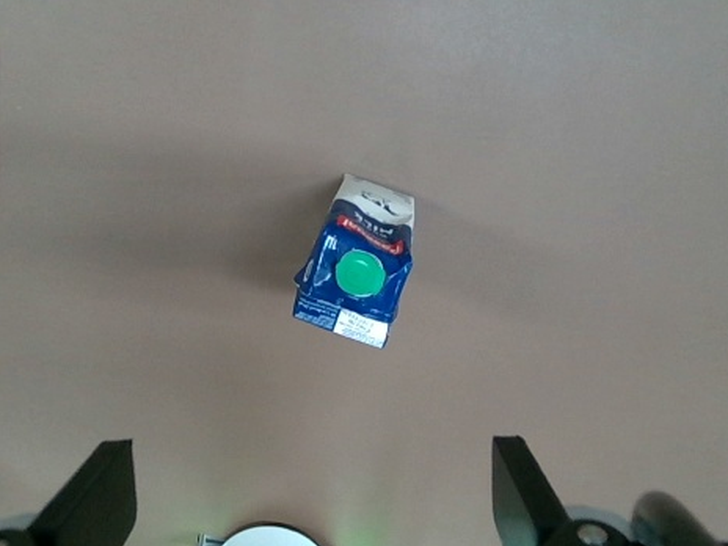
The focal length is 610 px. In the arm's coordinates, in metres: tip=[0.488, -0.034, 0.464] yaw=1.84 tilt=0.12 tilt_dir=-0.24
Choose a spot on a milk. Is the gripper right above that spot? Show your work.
Milk: pixel (360, 278)
Going straight down, the gripper lands at: (362, 197)
Offset right in the picture ≈ 0.002 m
Offset up in the picture ≈ -0.037 m
Picture right, in the arm's axes = (cos(yaw), sin(yaw)) = (cos(1.84), sin(1.84)) = (-0.266, 0.964)
Picture up, in the arm's axes = (-sin(yaw), cos(yaw)) = (-0.964, -0.266)
Move = offset right × picture right + offset up × picture up = 0.002 × (-0.266, 0.964) + (-0.037) × (-0.964, -0.266) = (0.035, 0.012) m
New position = tip + move = (0.488, -0.034) + (0.035, 0.012) = (0.523, -0.022) m
Length of the move = √(0.035² + 0.012²) = 0.037 m
Lined up (within 0.02 m)? 0.037 ≥ 0.02, so no
